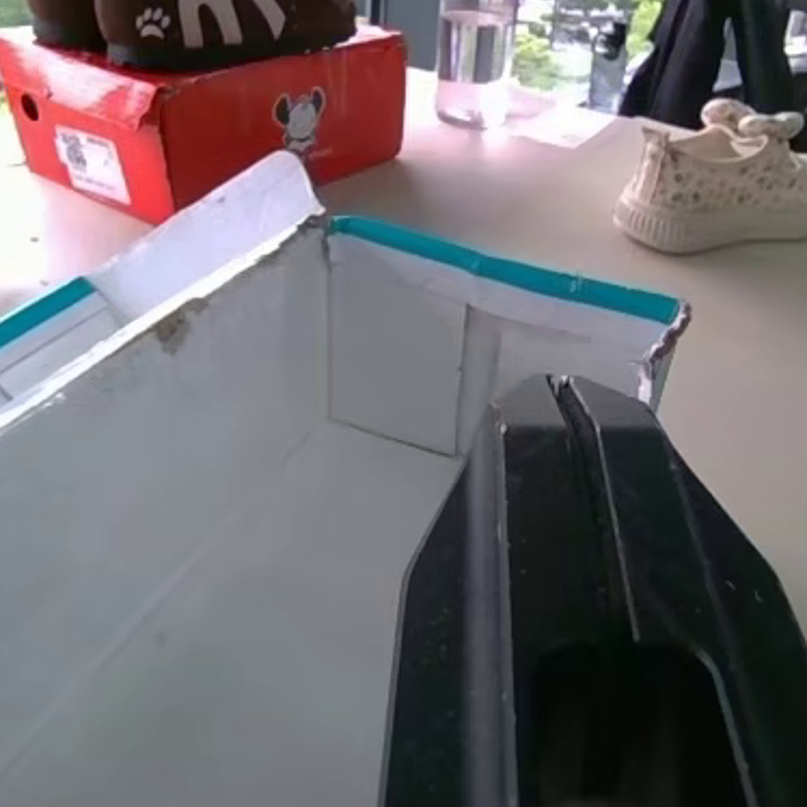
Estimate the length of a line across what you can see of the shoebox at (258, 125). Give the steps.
Real size ≈ 24.1 cm
Endpoints: (16, 125), (402, 125)
Size in the image = 402 - 16 = 386 px
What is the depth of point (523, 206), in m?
0.55
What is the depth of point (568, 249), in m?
0.50
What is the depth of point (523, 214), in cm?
53.8
